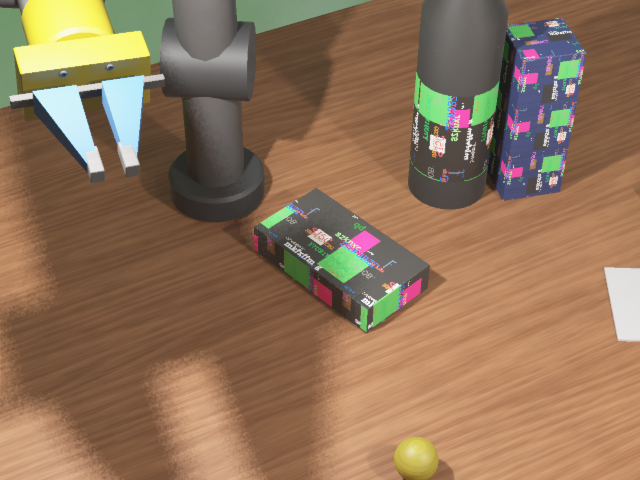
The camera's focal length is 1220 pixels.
| the box at (535, 108) depth from viewpoint (meters) | 1.29 |
| farther target (the ball at (416, 459), the spot at pixel (454, 196)) | spot at pixel (454, 196) |
| depth of the spot at pixel (274, 33) (meters) | 1.61 |
| depth of the spot at pixel (365, 198) (meters) | 1.37 |
| the spot at pixel (13, 334) z distance from camera (meters) | 1.22 |
